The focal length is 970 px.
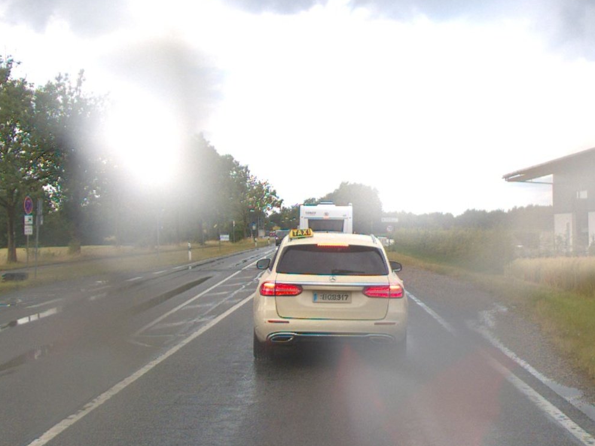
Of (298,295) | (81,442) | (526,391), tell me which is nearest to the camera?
(81,442)

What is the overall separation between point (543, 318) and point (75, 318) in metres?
8.58

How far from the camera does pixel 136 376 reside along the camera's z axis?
10.3m

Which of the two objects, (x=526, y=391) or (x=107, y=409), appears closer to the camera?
(x=107, y=409)

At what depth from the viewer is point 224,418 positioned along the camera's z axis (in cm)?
787

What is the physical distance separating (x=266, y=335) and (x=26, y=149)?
44.1 m

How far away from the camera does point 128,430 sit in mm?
7585

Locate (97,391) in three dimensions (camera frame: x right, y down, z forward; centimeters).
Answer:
(-193, 155, 944)

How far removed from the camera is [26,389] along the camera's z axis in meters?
9.56

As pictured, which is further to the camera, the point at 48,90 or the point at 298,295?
the point at 48,90

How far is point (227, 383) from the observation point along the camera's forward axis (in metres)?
9.91

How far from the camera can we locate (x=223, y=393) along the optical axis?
9168mm

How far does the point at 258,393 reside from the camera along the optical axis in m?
9.10

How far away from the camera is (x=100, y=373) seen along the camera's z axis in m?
10.4

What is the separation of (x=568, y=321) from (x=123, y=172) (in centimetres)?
5697

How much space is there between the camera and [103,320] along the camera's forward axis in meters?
17.4

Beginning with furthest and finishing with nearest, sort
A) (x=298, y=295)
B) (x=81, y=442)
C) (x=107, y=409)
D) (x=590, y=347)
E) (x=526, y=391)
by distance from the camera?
(x=590, y=347), (x=298, y=295), (x=526, y=391), (x=107, y=409), (x=81, y=442)

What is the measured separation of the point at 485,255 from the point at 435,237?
936 inches

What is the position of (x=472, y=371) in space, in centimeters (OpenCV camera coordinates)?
(190, 154, 1042)

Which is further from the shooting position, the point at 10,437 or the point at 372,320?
the point at 372,320

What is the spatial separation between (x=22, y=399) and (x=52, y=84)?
51005 mm

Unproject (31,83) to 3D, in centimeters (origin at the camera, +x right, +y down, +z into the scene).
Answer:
(-1482, -745, 5498)

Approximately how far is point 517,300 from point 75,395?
1452 centimetres
